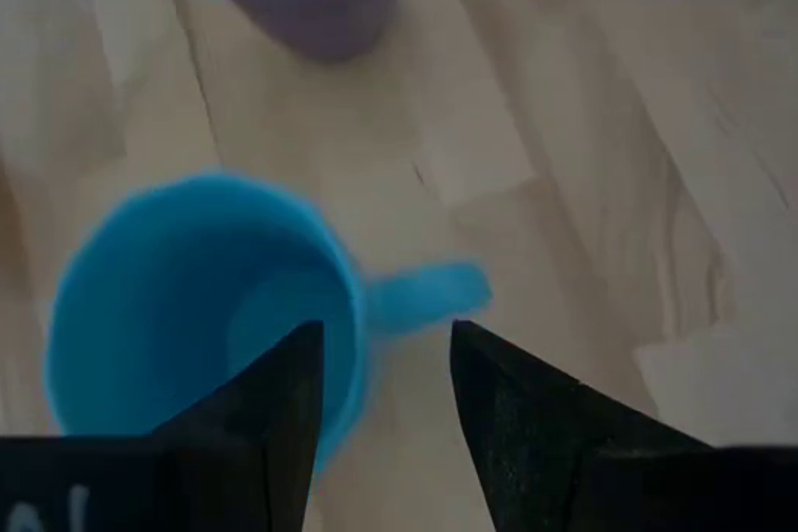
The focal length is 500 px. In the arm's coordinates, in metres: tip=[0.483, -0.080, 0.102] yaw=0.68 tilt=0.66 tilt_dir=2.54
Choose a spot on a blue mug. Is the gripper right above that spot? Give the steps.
Blue mug: pixel (213, 264)
Going straight down, the gripper lands at: (431, 373)
Gap right in the image ≈ -0.075 m
Gap up in the image ≈ 0.038 m
Image right, in the arm's axes = (cos(yaw), sin(yaw)) = (cos(0.68), sin(0.68)) = (0.778, 0.629)
Image up, in the arm's axes = (-sin(yaw), cos(yaw)) = (-0.629, 0.778)
Move = gap right × image right + gap up × image up = -0.075 × (0.778, 0.629) + 0.038 × (-0.629, 0.778) = (-0.082, -0.018) m
New position = tip + move = (0.483, -0.080) + (-0.082, -0.018) = (0.401, -0.098) m
Distance to move = √((-0.082)² + (-0.018)²) = 0.084 m
Lined up (within 0.02 m)? 0.084 ≥ 0.02, so no
